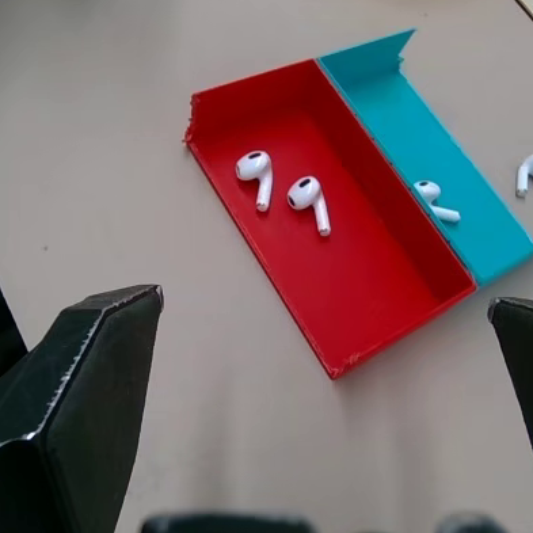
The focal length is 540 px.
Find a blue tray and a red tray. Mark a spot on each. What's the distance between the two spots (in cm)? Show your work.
Blue tray: at (408, 114), depth ≈ 32.3 cm
Red tray: at (388, 296), depth ≈ 26.5 cm
Offset in the image plane ≈ 10.9 cm
Depth offset = 32.3 − 26.5 = 5.8 cm
Straight-line distance = √(offset in the image plane² + depth offset²) = √(10.9² + 5.8²) = 12.3 cm
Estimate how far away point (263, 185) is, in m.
0.271
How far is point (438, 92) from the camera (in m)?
0.339
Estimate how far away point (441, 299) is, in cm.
26.7
